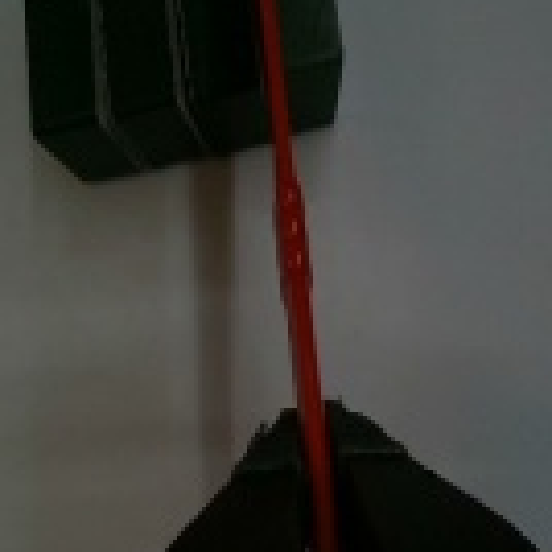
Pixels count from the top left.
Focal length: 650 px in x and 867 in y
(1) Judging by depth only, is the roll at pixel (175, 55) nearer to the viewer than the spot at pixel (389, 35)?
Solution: Yes.
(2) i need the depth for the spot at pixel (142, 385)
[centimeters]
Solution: About 21.6 centimeters from the camera.
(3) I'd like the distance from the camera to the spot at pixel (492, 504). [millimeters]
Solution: About 201 millimeters from the camera.
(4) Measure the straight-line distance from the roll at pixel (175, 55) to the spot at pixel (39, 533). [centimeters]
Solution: roughly 12.5 centimeters
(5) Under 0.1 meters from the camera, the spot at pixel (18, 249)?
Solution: No.
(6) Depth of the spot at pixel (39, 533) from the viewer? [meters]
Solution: 0.213 meters from the camera.
